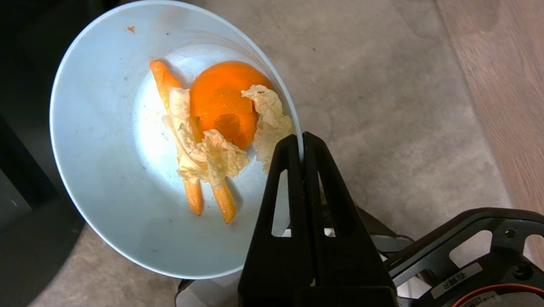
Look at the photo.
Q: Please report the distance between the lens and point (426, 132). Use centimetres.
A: 70.6 centimetres
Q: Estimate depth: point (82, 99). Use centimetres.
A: 15.7 centimetres
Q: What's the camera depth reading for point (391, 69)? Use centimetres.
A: 67.9 centimetres
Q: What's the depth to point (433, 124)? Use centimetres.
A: 70.0 centimetres
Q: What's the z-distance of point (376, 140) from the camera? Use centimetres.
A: 72.4 centimetres
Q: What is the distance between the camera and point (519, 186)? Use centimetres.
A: 72.2 centimetres
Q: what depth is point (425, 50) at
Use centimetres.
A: 66.2 centimetres
